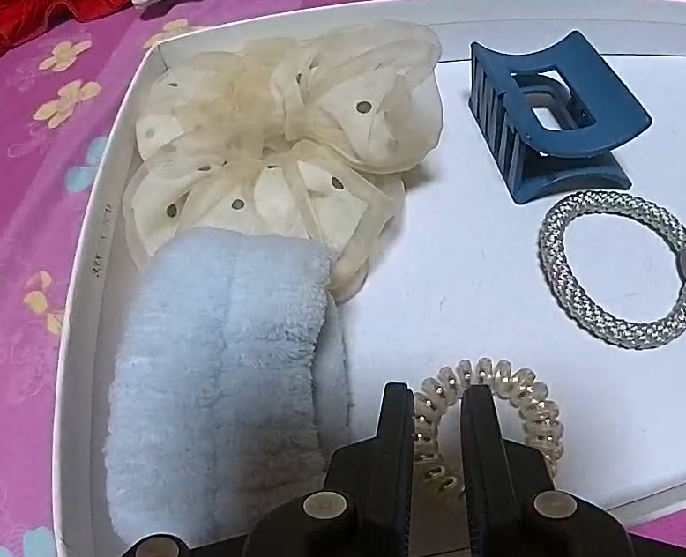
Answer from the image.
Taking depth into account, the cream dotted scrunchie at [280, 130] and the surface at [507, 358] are 9.6 centimeters apart.
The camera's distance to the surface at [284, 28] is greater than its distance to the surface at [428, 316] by 5.6 centimeters.
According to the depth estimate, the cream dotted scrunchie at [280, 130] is 16.4 centimeters from the camera.
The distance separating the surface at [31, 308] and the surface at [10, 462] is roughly 5.7 centimeters.
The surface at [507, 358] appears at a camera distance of 14.5 centimeters.
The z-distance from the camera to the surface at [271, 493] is 10.1 centimeters.
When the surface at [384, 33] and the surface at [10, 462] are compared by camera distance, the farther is the surface at [384, 33].
